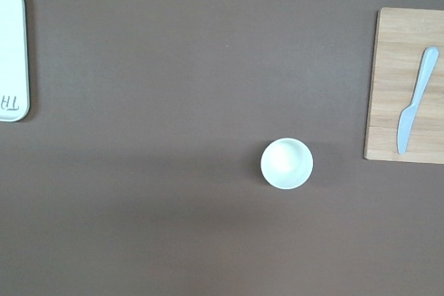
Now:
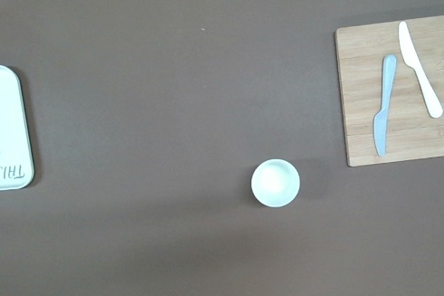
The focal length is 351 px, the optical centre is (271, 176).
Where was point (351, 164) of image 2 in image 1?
[367, 156]
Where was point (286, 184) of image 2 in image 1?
[296, 166]
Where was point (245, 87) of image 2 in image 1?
[270, 54]
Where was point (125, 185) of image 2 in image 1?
[125, 137]
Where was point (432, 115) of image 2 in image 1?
out of view
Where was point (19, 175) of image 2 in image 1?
[13, 107]
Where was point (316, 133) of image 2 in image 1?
[336, 117]
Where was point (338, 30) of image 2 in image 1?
[382, 9]
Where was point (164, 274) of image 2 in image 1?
[152, 237]
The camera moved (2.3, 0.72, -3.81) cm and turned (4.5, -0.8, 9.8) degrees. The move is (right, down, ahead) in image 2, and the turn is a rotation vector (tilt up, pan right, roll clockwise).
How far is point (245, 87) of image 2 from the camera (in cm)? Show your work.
Same point in image 1: (270, 54)
Lens distortion: small
With the camera's turn undone = (270, 54) rotated by (-4.5, 0.8, -9.8) degrees = (257, 86)
Parallax in x = 257 - 245 = 12 px
Pixels from centre = 257 - 271 = -14 px
Depth = (focal length * move right - pixels from centre * move ahead) / parallax = (351 * 2.3 - (-14) * (-3.81)) / 12 = (807.3 - 53.34) / 12 = 753.96 / 12 = 62.8 cm
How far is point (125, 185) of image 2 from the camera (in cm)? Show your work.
Same point in image 1: (125, 137)
Lens distortion: small
With the camera's turn undone = (125, 137) rotated by (-4.5, 0.8, -9.8) degrees = (129, 189)
Parallax in x = 129 - 125 = 4 px, too small to triangulate
Depth ≈ 63.8 cm
